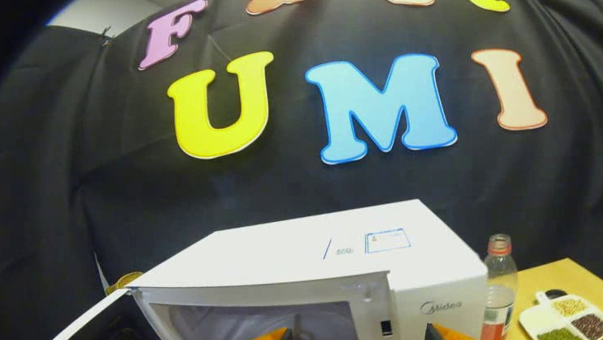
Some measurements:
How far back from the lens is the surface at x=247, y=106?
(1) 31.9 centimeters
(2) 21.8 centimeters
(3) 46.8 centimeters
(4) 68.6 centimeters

4

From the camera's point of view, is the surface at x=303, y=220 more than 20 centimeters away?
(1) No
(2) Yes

2

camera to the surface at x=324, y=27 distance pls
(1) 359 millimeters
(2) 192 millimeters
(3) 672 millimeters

3

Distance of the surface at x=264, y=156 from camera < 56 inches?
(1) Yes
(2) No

1

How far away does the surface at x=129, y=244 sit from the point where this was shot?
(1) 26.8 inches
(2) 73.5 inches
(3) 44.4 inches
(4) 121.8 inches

1

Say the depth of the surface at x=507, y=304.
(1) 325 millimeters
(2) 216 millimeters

2

